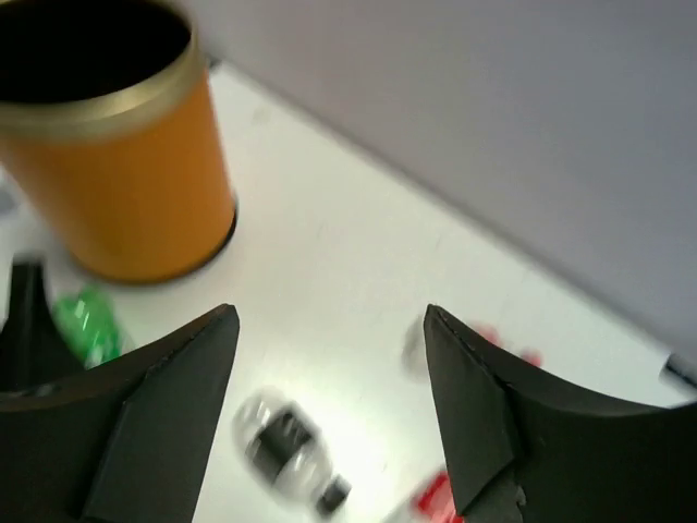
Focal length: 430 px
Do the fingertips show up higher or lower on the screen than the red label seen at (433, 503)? higher
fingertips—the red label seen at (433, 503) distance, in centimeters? 34.7
